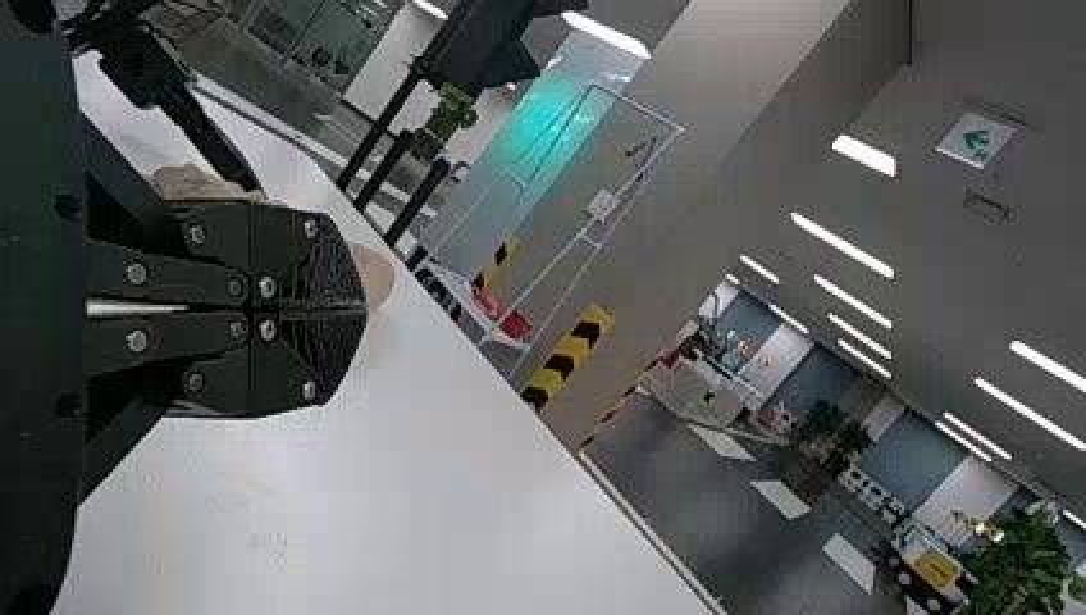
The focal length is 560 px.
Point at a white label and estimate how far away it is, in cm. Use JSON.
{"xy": [979, 137], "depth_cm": 266.2}
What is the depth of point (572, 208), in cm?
265.3
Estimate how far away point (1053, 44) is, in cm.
216.3
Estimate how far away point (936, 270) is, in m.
4.988
